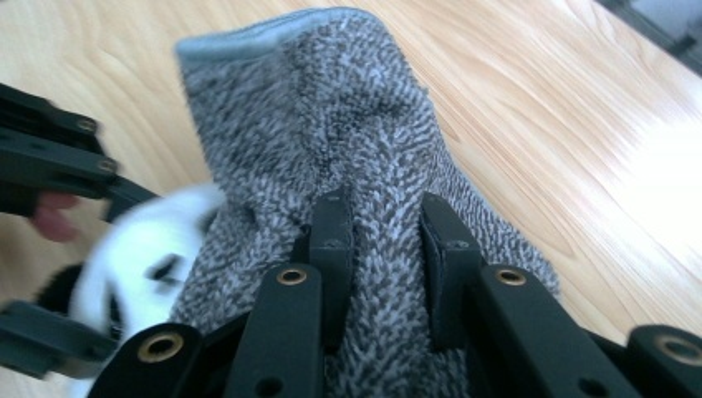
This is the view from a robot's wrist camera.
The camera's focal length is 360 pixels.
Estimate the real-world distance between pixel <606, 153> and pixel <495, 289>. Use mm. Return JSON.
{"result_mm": 231}
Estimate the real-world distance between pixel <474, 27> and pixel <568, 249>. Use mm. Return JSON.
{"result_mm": 182}
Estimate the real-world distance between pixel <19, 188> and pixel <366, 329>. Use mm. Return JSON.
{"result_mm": 151}
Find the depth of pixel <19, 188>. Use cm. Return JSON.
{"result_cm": 13.9}
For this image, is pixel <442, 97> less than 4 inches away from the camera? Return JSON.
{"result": false}
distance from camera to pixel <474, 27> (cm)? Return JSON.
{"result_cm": 28.2}
